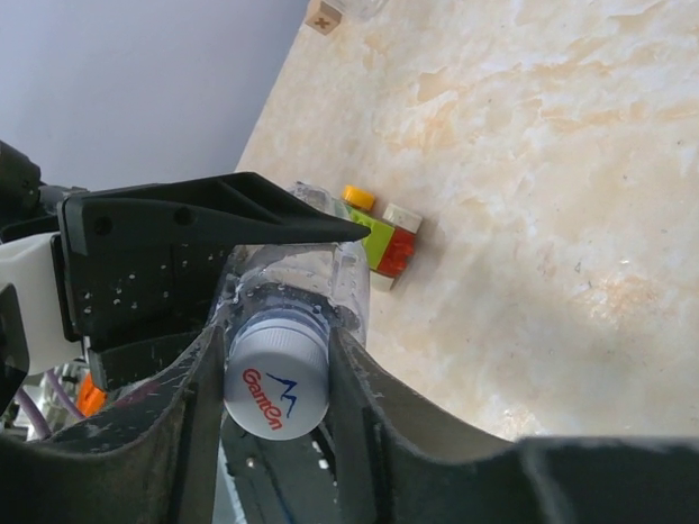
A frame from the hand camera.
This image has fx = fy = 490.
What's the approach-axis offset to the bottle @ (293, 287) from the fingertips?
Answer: 2.3 cm.
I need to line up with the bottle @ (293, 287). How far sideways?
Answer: 0.4 cm to the right.
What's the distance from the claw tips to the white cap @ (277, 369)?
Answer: 1.5 cm.
